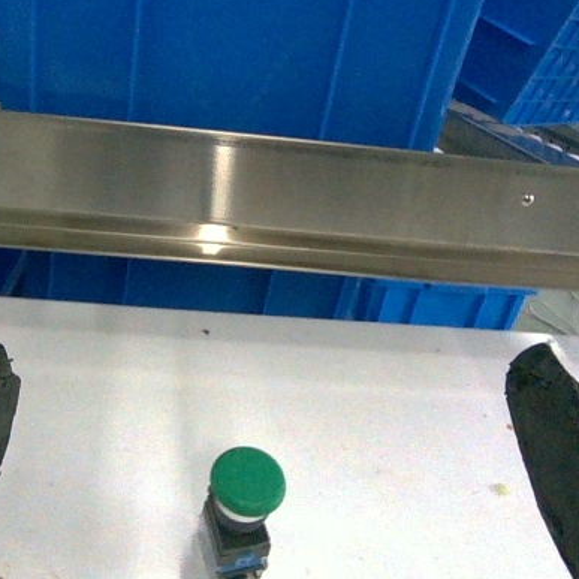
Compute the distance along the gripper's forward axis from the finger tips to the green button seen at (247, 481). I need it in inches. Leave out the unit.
4.7
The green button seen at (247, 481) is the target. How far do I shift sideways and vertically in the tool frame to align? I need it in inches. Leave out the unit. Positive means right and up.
(0.3, -7.3)
